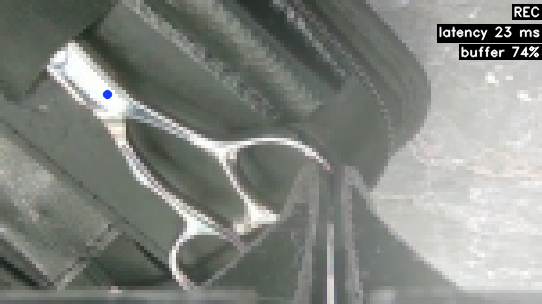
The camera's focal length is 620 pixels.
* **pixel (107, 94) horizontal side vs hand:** Left.
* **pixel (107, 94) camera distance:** 15cm.
